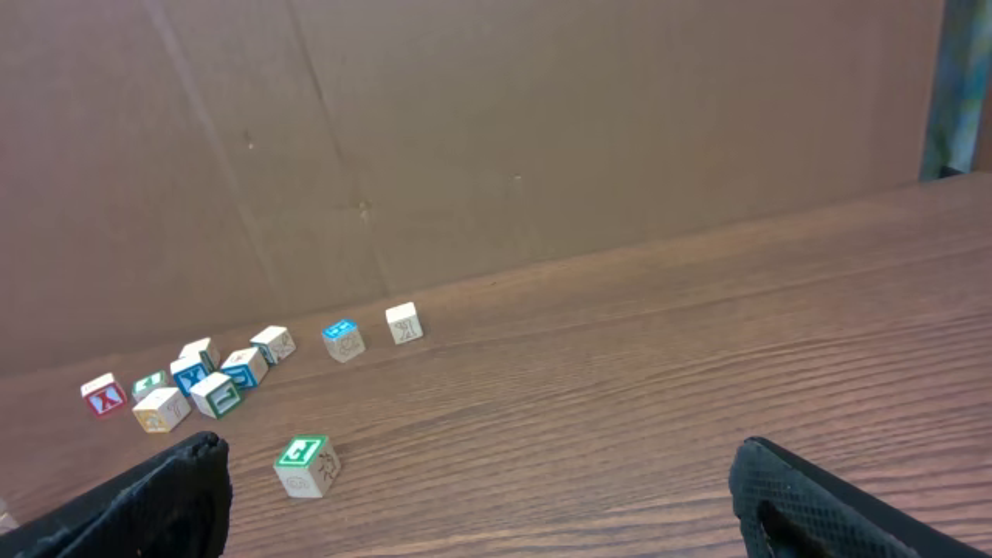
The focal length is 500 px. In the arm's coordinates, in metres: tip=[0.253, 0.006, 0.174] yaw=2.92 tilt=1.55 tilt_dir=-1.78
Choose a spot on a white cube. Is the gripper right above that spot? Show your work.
White cube: at (400, 315)
Where the gripper would land: below the image
Offset right in the image ≈ -0.137 m
Offset up in the image ≈ 0.377 m
Image right, in the arm's axes = (cos(yaw), sin(yaw)) = (cos(2.92), sin(2.92)) = (-0.976, 0.220)
Image up, in the arm's axes = (-sin(yaw), cos(yaw)) = (-0.220, -0.976)
Move = offset right × image right + offset up × image up = -0.137 × (-0.976, 0.220) + 0.377 × (-0.220, -0.976) = (0.051, -0.398) m
Target = tip + move = (0.253, 0.006) + (0.051, -0.398) = (0.304, -0.392) m
Distance to move = √(0.051² + (-0.398)²) = 0.401 m
Lined up (within 0.02 m)? 0.401 ≥ 0.02, so no
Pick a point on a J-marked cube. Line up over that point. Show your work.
J-marked cube: at (307, 465)
Where the gripper would land: below the image
Offset right in the image ≈ -0.169 m
Offset up in the image ≈ 0.182 m
Image right, in the arm's axes = (cos(yaw), sin(yaw)) = (cos(2.92), sin(2.92)) = (-0.976, 0.220)
Image up, in the arm's axes = (-sin(yaw), cos(yaw)) = (-0.220, -0.976)
Move = offset right × image right + offset up × image up = -0.169 × (-0.976, 0.220) + 0.182 × (-0.220, -0.976) = (0.125, -0.215) m
Target = tip + move = (0.253, 0.006) + (0.125, -0.215) = (0.378, -0.209) m
Distance to move = √(0.125² + (-0.215)²) = 0.249 m
Lined up already (within 0.02 m)? 0.249 ≥ 0.02, so no
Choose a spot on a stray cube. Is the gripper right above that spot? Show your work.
Stray cube: at (343, 338)
Where the gripper would land: below the image
Offset right in the image ≈ -0.197 m
Offset up in the image ≈ 0.361 m
Image right, in the arm's axes = (cos(yaw), sin(yaw)) = (cos(2.92), sin(2.92)) = (-0.976, 0.220)
Image up, in the arm's axes = (-sin(yaw), cos(yaw)) = (-0.220, -0.976)
Move = offset right × image right + offset up × image up = -0.197 × (-0.976, 0.220) + 0.361 × (-0.220, -0.976) = (0.113, -0.396) m
Target = tip + move = (0.253, 0.006) + (0.113, -0.396) = (0.366, -0.390) m
Distance to move = √(0.113² + (-0.396)²) = 0.412 m
Lined up (within 0.02 m)? 0.412 ≥ 0.02, so no
